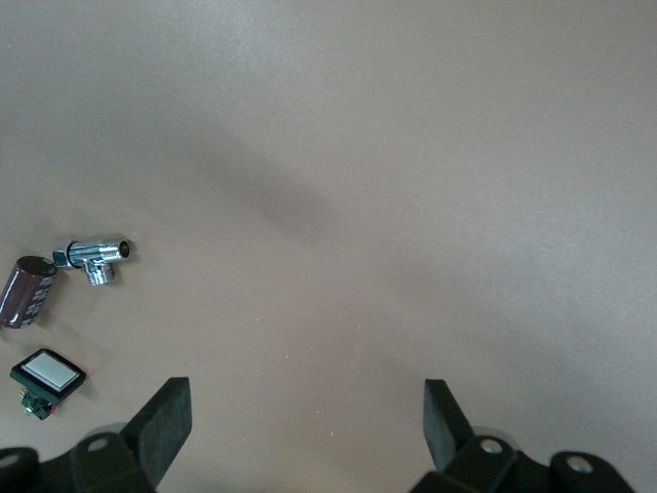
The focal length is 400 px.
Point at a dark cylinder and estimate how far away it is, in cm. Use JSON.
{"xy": [31, 279], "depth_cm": 33.4}
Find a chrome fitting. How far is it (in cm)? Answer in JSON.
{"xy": [97, 257], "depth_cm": 32.9}
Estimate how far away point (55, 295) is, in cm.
36.2
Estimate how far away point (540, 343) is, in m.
0.323
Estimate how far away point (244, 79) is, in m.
0.303
